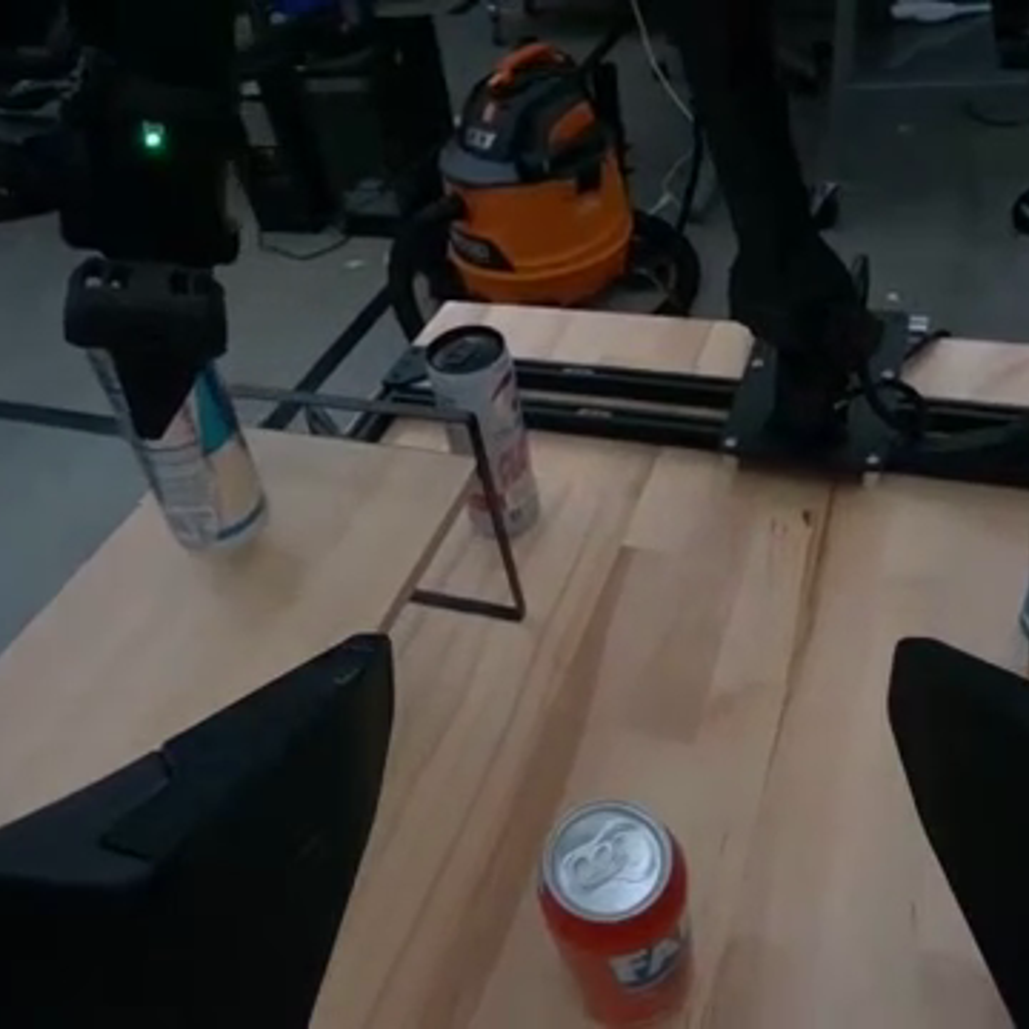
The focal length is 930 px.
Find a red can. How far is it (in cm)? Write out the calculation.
Position in the image: (613, 867)
Opposite edges: (544, 916), (684, 910)
Size in the image = sqrt((684 - 544)^2 + (916 - 910)^2) = 140 px
Physical size ≈ 5.8 cm
Distance = focal length * physical size / size in the image = 930 * 5.8 / 140 = 38.5 cm
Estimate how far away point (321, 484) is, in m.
0.55
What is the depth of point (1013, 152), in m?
2.95
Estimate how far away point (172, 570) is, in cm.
51.5
